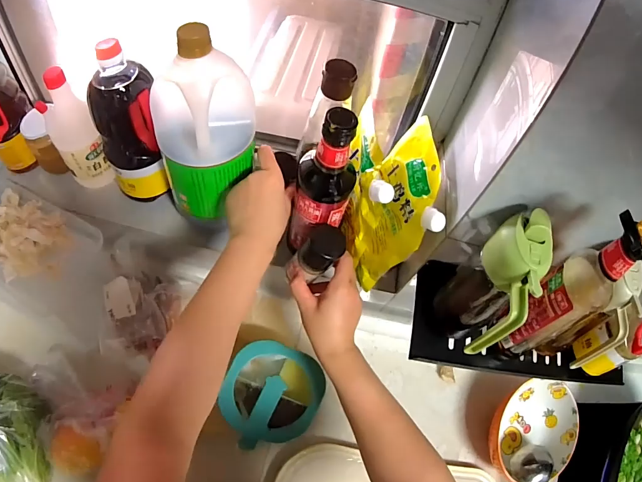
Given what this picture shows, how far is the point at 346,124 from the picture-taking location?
34.0cm

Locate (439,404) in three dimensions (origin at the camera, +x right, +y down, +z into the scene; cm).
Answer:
(22.1, 28.7, 62.1)

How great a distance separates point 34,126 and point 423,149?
0.560 m

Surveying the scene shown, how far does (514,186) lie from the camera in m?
0.313

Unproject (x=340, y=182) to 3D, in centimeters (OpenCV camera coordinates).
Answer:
(2.2, -6.3, 41.5)

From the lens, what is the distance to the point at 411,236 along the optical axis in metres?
0.424

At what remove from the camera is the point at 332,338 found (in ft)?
1.444

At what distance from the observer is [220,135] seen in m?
0.402

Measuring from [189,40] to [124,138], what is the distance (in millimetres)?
189

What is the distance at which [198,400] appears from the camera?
31.0cm

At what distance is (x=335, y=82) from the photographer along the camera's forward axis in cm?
36.9

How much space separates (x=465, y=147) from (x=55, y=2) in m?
2.468

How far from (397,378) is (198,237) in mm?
415

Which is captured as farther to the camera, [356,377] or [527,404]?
[527,404]

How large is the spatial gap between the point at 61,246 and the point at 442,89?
55.2 cm

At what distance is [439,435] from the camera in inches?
23.56

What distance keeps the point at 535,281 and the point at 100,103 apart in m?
0.504

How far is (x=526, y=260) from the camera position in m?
0.305

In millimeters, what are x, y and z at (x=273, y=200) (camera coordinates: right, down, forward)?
(-53, -45, 425)
